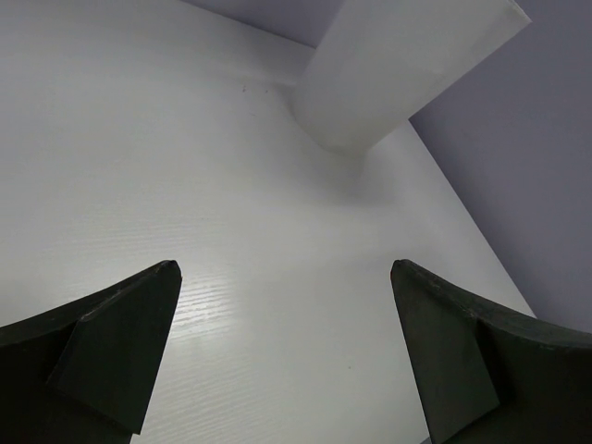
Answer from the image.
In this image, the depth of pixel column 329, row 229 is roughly 46.8 centimetres.
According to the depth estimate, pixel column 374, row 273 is 47.0 centimetres from the camera.
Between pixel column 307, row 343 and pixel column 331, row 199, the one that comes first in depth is pixel column 307, row 343.
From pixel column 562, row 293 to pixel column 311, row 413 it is 59.2 centimetres.
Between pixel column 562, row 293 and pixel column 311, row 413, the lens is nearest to pixel column 311, row 413.
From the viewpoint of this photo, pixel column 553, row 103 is 66.0 centimetres away.
